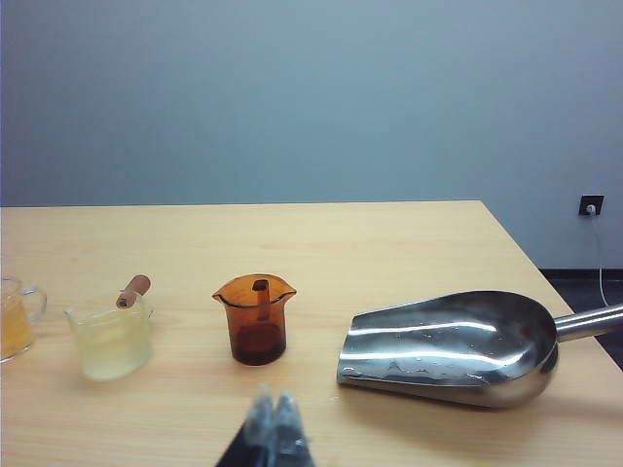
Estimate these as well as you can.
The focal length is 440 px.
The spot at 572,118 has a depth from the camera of 1.73 m.
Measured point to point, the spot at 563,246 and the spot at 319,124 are 1.19 m apart.
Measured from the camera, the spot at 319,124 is 1.73 m away.
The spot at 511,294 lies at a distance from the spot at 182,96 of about 1.63 m.
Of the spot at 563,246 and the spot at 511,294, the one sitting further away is the spot at 563,246.
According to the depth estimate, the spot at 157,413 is 0.34 m from the camera.
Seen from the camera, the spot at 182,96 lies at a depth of 1.73 m.
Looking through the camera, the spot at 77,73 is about 1.77 m away.
